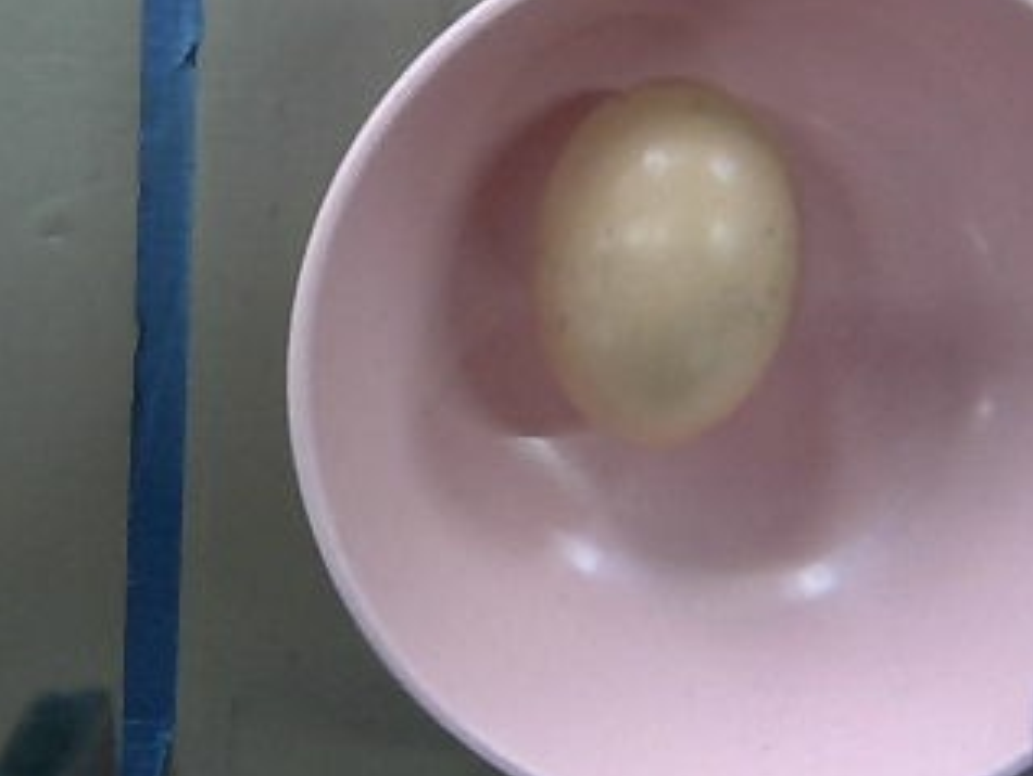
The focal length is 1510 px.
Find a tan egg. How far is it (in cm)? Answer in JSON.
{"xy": [669, 259], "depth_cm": 23.2}
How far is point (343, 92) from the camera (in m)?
0.27
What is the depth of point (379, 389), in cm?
24.0
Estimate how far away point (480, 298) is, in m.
0.26
